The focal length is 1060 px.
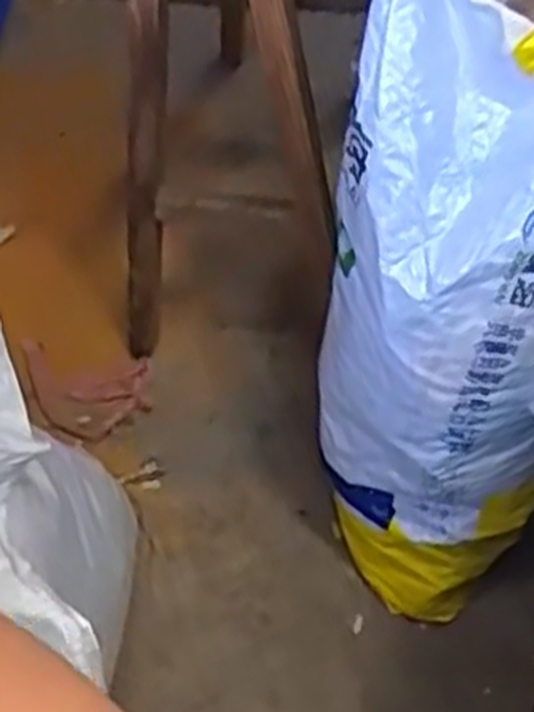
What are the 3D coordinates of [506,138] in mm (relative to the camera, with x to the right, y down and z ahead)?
(195, -176, 866)

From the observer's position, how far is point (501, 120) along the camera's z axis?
0.876 m

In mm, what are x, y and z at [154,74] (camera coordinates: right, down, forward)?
(-121, -306, 1206)

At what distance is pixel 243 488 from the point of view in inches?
54.24

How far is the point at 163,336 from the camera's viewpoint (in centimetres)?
156.0

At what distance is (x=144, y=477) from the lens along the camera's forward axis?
1.433 metres

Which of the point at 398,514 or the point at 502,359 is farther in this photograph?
the point at 398,514

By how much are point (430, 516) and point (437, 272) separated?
0.339 metres

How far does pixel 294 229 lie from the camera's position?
1.357 metres

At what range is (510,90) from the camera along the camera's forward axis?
861 millimetres

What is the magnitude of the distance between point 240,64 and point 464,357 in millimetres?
1083

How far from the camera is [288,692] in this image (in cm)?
128.7

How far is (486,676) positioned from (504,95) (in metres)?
0.690

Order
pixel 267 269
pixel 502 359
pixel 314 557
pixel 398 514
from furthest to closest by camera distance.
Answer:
pixel 267 269, pixel 314 557, pixel 398 514, pixel 502 359

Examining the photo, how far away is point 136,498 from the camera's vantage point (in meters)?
1.403

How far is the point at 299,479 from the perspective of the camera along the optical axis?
1.460 meters

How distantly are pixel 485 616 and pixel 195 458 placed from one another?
47.9cm

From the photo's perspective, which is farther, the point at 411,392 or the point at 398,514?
the point at 398,514

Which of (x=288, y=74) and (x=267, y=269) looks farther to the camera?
(x=267, y=269)

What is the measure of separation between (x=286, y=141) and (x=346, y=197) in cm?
29.0

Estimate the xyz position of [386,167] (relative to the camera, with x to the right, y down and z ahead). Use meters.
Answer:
(0.100, -0.155, 0.887)

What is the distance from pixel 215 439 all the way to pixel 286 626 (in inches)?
13.11

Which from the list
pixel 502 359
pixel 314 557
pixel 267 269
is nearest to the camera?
pixel 502 359
